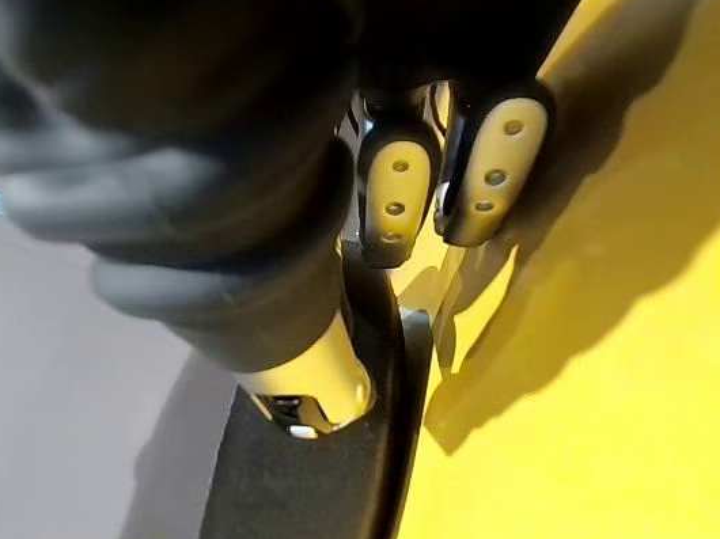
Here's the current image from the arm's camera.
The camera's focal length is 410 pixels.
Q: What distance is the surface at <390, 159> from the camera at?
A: Approximately 9.1 centimetres.
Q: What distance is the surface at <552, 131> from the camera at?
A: Approximately 9.3 centimetres.
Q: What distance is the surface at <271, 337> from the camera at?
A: Approximately 7.8 centimetres.
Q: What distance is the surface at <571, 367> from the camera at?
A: Approximately 8.0 centimetres.
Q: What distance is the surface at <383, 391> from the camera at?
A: Approximately 12.5 centimetres.
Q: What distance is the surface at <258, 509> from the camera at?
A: Approximately 10.6 centimetres.
